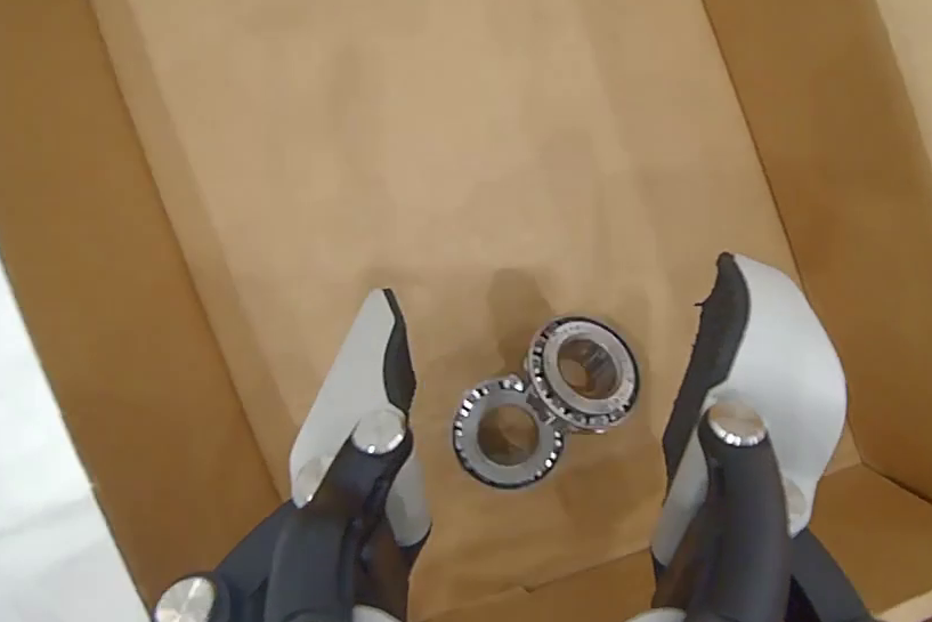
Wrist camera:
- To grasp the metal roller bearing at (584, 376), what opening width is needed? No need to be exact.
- It's about 34 mm across.
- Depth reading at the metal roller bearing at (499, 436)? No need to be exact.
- 180 mm.
